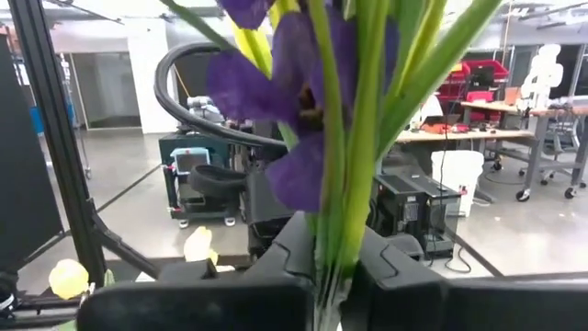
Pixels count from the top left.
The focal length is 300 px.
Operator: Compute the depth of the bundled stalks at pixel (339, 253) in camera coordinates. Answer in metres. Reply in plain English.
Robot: It's roughly 0.07 m from the lens.
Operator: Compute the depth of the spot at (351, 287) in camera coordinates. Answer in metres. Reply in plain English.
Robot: It's roughly 0.07 m from the lens.
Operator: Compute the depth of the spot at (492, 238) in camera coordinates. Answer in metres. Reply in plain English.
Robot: It's roughly 2.54 m from the lens.
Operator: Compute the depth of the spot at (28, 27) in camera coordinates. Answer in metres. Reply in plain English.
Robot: It's roughly 0.49 m from the lens.
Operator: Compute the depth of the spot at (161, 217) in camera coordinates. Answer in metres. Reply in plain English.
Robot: It's roughly 3.09 m from the lens.
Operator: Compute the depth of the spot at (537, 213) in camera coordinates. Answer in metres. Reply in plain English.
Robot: It's roughly 2.95 m from the lens.
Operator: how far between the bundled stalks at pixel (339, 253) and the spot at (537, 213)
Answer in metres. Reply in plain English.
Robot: I get 3.78 m.
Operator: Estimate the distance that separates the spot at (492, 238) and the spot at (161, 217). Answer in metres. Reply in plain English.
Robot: My estimate is 3.16 m.
